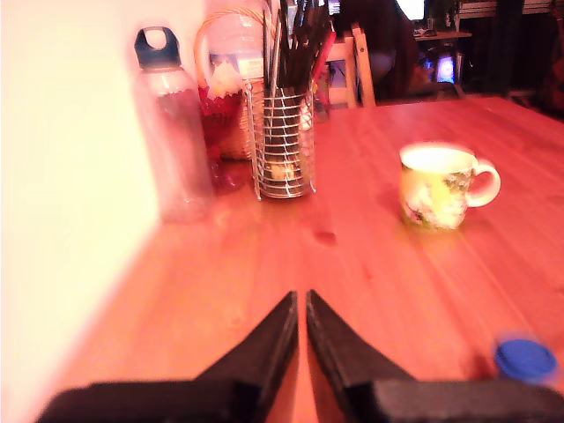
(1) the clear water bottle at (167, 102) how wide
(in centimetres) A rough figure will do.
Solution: 7
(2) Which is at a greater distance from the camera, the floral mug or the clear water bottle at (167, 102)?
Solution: clear water bottle
